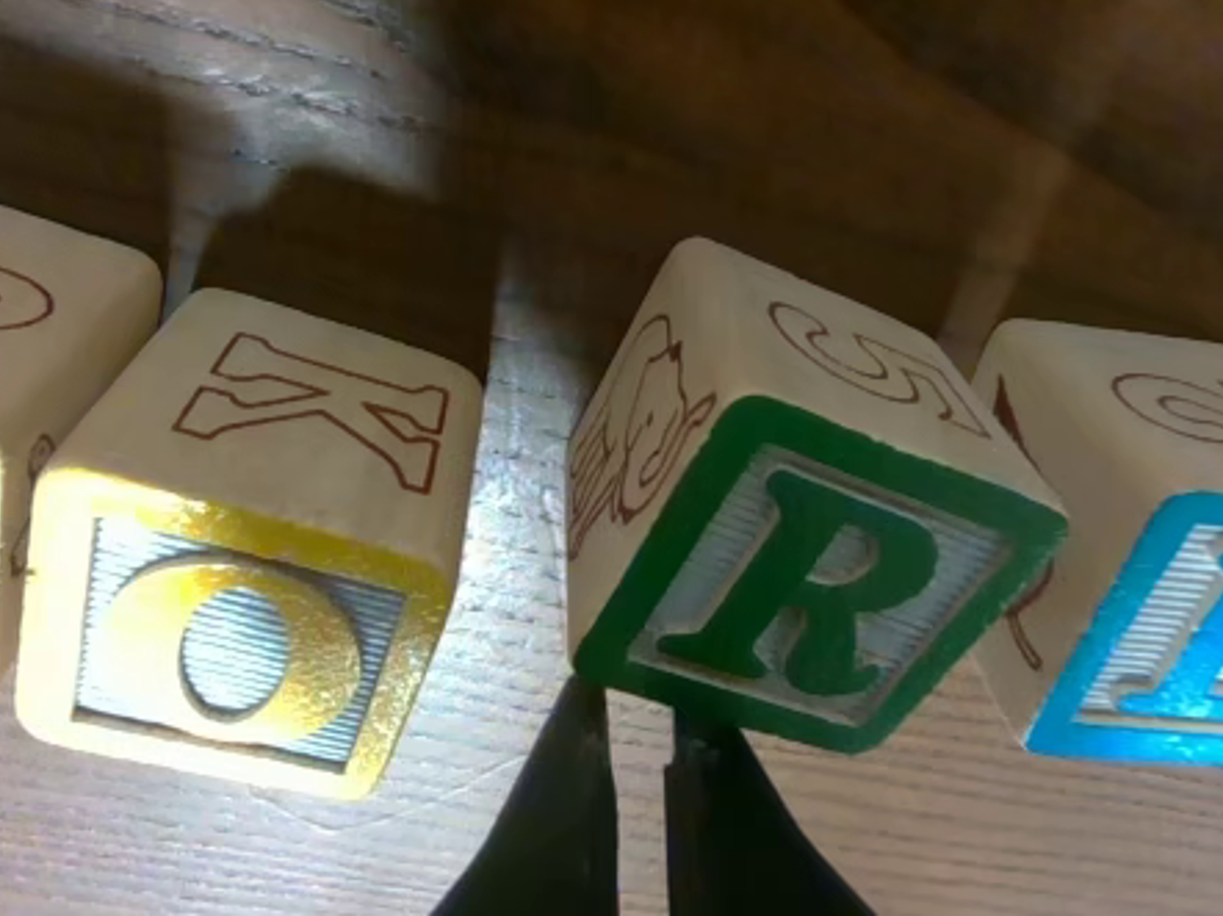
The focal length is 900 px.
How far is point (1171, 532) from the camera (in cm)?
6.8
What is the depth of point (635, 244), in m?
0.086
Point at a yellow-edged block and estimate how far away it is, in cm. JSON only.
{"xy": [250, 510], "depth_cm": 6.3}
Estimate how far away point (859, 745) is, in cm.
7.7
